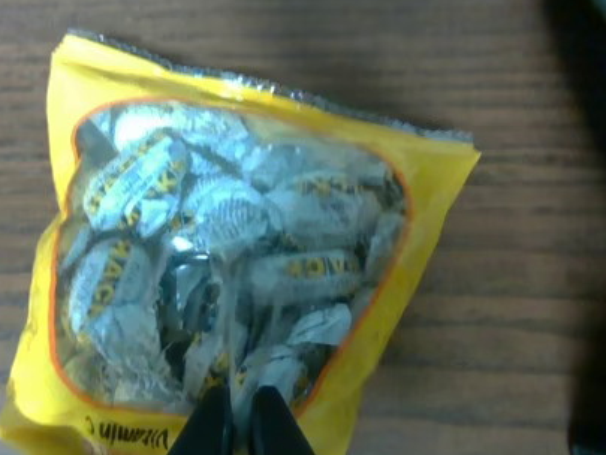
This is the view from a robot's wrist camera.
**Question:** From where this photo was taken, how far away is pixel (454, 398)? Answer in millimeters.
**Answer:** 138

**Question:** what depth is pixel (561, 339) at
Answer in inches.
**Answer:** 5.7

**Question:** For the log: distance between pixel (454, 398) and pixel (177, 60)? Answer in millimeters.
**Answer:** 127

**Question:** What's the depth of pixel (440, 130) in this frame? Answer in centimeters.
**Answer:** 15.0

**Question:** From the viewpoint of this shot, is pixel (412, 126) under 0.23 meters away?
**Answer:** Yep

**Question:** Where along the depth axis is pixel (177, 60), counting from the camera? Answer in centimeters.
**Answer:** 14.7

